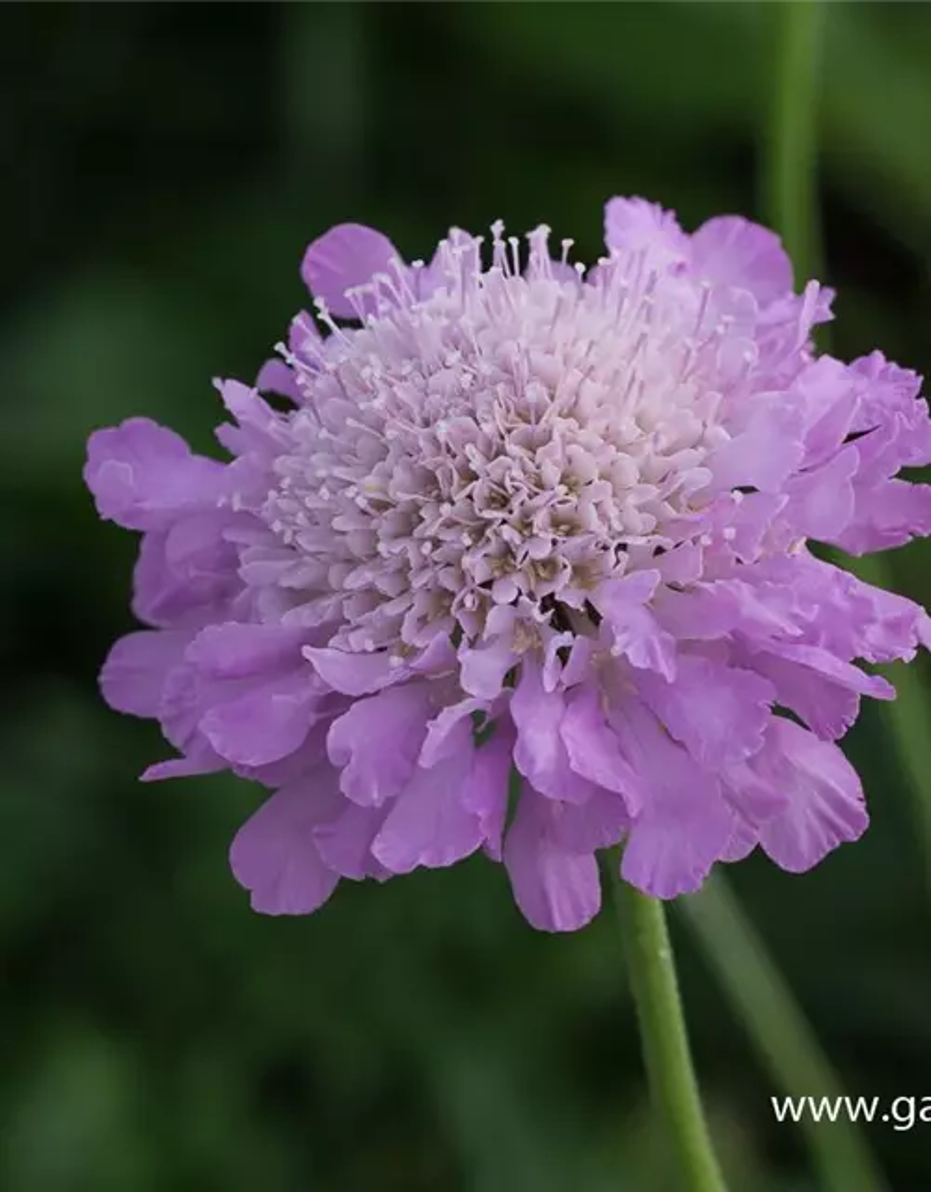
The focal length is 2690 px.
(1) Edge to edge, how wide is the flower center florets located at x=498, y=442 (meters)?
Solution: 0.030 meters wide.
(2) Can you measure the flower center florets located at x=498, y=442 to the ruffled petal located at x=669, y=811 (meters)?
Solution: It comes to 0.025 meters.
